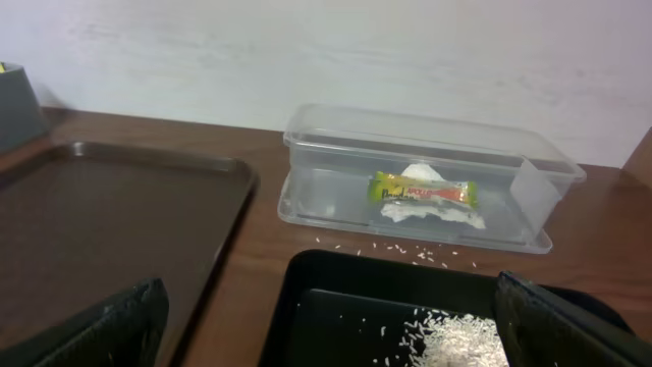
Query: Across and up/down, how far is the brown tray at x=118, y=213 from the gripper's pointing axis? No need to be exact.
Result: The gripper should go 23 cm to the left and 12 cm down.
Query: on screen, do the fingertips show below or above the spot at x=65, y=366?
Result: The fingertips appear above the spot at x=65, y=366 in the picture.
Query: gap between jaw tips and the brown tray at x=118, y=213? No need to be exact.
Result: About 36 cm from the brown tray at x=118, y=213.
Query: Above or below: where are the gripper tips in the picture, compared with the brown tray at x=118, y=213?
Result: In the picture, the gripper tips are below the brown tray at x=118, y=213.
